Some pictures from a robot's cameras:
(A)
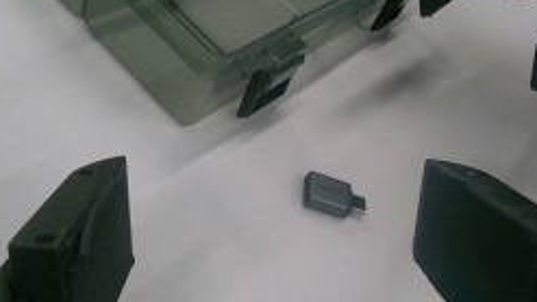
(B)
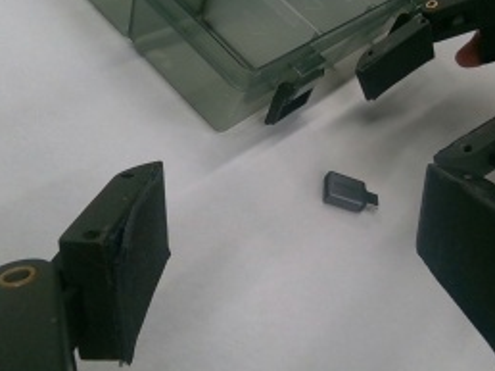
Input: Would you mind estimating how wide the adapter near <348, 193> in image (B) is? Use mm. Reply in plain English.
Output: Around 15 mm across.
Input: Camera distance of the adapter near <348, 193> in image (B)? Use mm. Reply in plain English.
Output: It's about 188 mm away.
